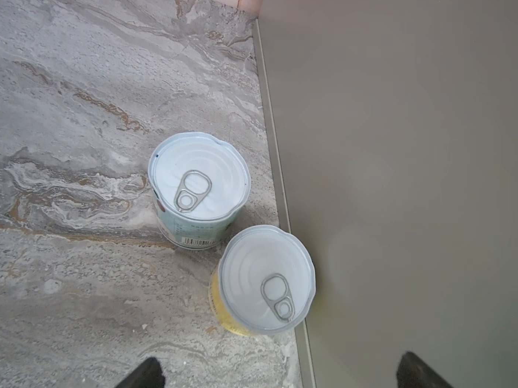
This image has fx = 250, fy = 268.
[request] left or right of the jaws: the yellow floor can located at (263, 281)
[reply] Going by the photo, left.
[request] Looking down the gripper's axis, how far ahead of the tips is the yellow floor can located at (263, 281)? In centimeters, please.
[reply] Close to 8.4 centimeters.
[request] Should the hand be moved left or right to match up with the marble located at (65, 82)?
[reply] Left, I think.
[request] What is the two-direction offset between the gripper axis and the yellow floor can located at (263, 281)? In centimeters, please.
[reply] Go 1.0 centimeters left and 2.6 centimeters down.
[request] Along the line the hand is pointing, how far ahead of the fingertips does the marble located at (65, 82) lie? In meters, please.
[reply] Close to 0.215 meters.
